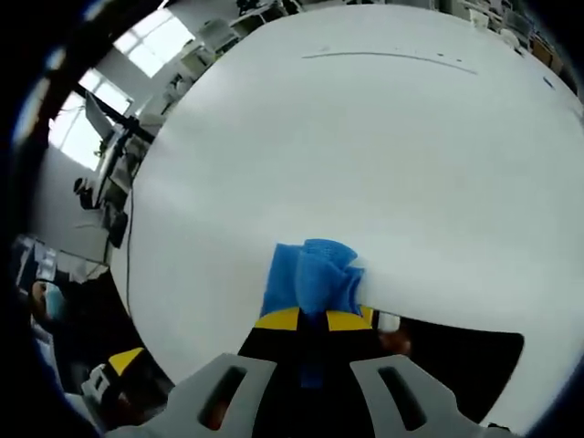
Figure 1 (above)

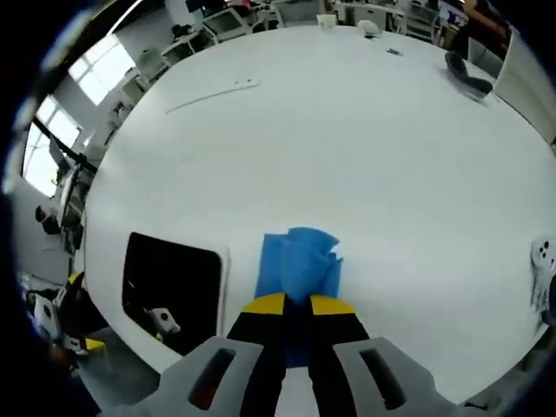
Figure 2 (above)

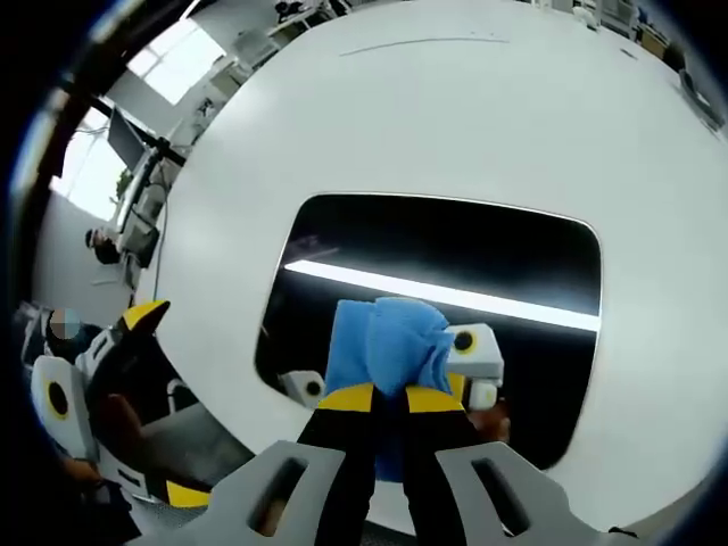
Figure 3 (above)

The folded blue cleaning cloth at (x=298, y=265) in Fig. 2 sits 4.2 in from the camera.
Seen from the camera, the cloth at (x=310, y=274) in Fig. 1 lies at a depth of 4.2 in.
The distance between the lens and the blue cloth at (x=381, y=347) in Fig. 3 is 4.2 in.
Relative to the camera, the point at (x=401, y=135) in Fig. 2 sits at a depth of 8.6 in.
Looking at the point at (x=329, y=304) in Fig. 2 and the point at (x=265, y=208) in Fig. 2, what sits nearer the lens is the point at (x=329, y=304) in Fig. 2.
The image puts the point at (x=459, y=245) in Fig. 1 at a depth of 4.3 in.
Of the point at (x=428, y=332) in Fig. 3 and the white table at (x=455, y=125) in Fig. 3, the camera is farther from the white table at (x=455, y=125) in Fig. 3.
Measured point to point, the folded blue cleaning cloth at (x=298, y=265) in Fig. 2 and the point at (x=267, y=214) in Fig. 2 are 4.5 in apart.
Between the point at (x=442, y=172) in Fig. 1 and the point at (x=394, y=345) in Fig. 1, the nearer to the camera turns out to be the point at (x=394, y=345) in Fig. 1.
